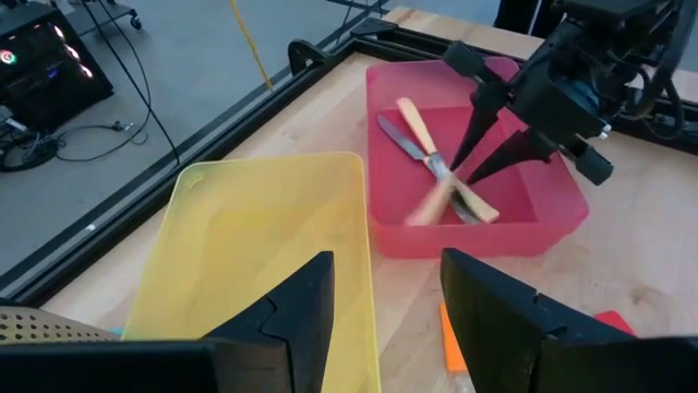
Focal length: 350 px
How do pixel (63,170) and pixel (223,227) compare, which is closer to the camera? Answer: Pretty sure it's pixel (223,227).
How do pixel (263,129) and pixel (363,305) compare, which is closer to the camera? Answer: Pretty sure it's pixel (363,305).
How do pixel (492,235) and pixel (34,221) compare, which is closer to the camera? Answer: Pretty sure it's pixel (492,235).
